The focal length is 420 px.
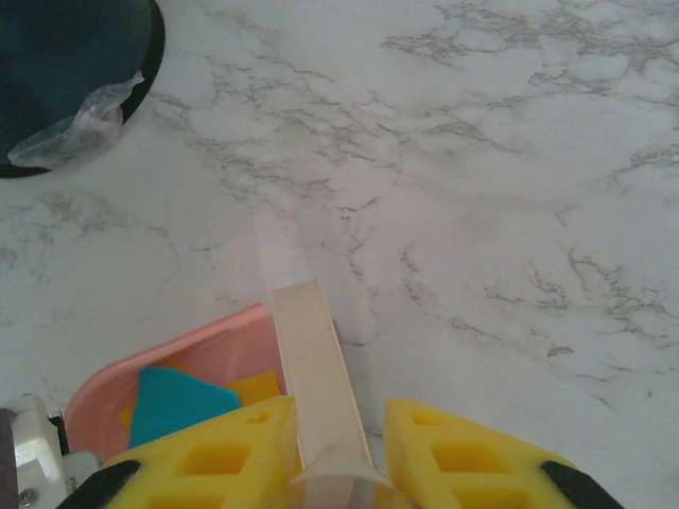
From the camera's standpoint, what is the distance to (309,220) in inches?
11.59

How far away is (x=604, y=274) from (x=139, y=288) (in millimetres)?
308

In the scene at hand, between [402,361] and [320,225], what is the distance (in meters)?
0.107

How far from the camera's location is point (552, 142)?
0.926ft

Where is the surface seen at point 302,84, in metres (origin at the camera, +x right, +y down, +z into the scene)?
(-0.029, -0.139, 0.334)

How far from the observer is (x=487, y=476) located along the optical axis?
0.060 meters

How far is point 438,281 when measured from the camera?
265 millimetres

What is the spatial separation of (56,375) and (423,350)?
0.253 meters

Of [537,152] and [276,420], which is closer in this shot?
[276,420]

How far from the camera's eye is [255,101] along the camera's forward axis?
337mm

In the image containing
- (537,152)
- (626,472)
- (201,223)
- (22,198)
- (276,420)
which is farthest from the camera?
(22,198)

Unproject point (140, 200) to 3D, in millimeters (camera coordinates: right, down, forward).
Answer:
(-155, -45, 325)

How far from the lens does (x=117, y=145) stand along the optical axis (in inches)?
13.66

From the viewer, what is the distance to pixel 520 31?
315 millimetres

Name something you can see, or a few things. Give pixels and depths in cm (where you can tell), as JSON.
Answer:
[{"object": "dustpan", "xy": [203, 355], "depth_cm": 26.1}, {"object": "white brush", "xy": [308, 350]}, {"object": "bin", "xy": [64, 73], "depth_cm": 29.9}]

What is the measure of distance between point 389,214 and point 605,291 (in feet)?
0.455

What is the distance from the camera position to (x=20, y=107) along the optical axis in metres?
0.296

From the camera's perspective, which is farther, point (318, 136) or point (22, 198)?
point (22, 198)
